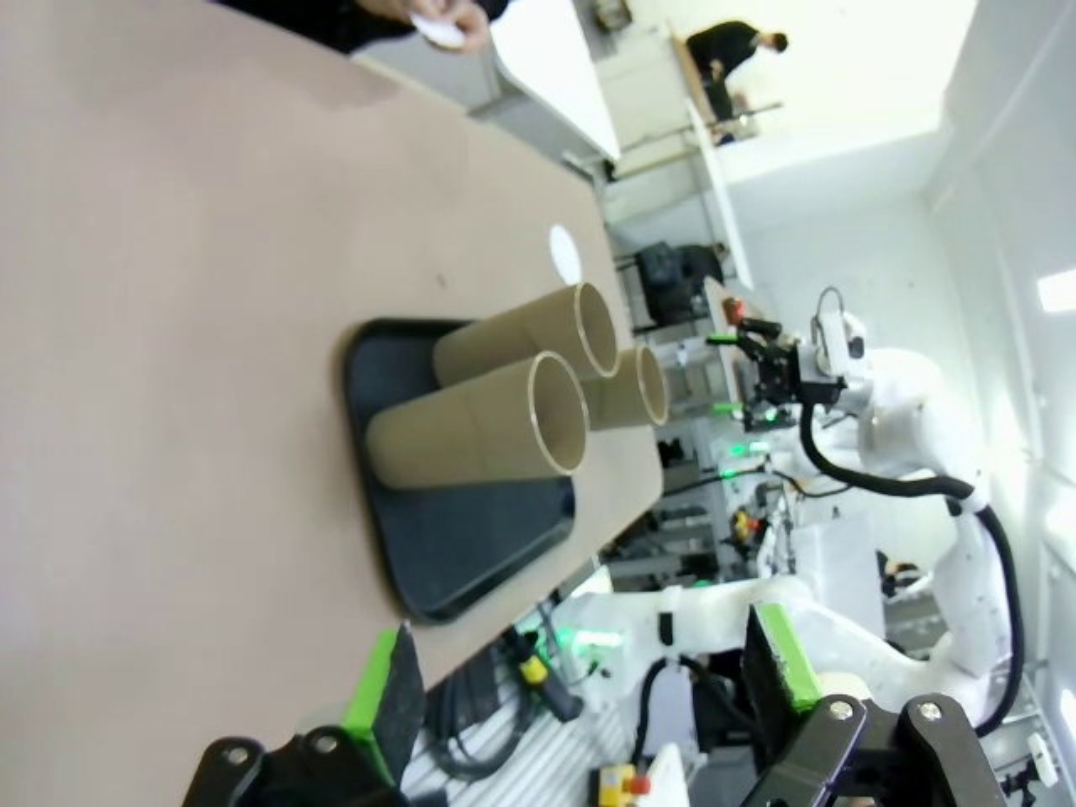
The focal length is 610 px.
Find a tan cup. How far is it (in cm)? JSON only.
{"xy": [506, 424], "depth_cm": 39.2}
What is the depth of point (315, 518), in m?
0.411
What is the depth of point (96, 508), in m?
0.268
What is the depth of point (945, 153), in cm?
335.2
